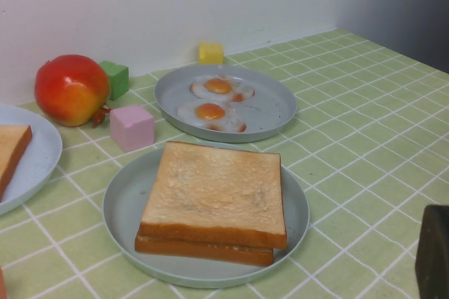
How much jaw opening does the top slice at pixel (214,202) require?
about 108mm

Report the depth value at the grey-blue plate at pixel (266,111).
about 611mm

